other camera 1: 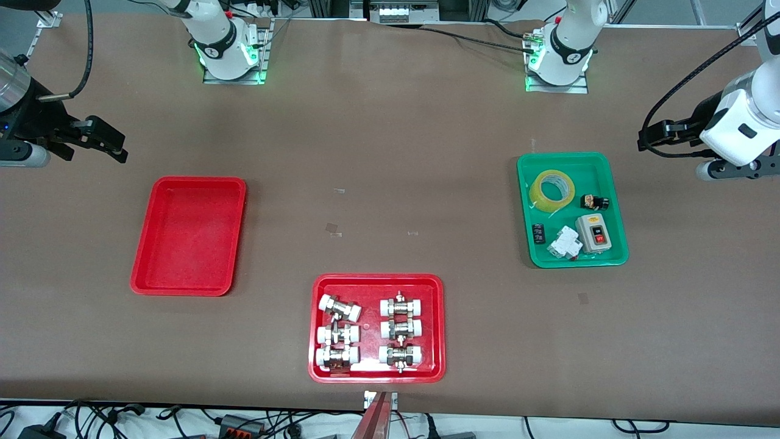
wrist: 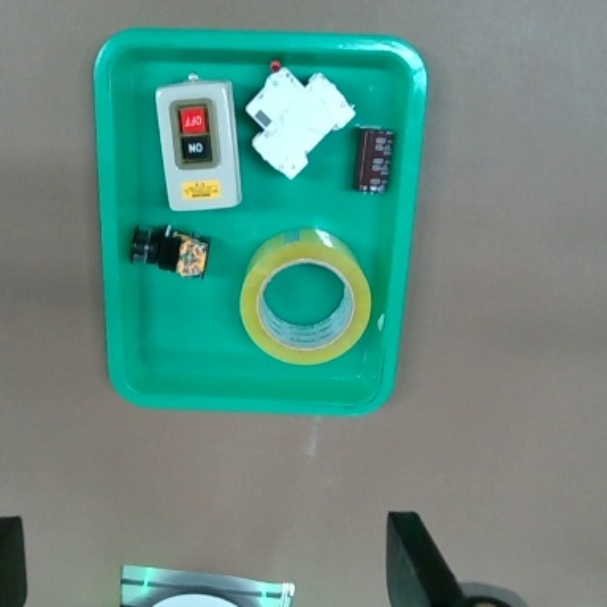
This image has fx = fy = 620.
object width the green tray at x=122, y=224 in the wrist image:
10.4 in
